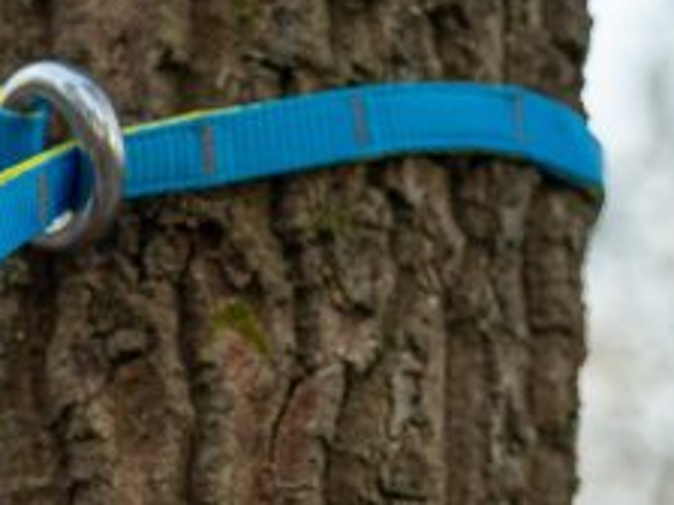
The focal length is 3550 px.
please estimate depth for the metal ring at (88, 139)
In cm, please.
125.1 centimeters
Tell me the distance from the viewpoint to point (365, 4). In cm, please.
131.1 centimeters
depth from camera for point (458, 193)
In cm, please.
131.6 centimeters
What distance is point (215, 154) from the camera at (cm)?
127.6 centimeters
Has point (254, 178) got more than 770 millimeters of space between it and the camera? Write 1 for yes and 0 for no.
1
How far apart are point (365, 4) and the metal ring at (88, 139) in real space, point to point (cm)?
13.5 centimeters
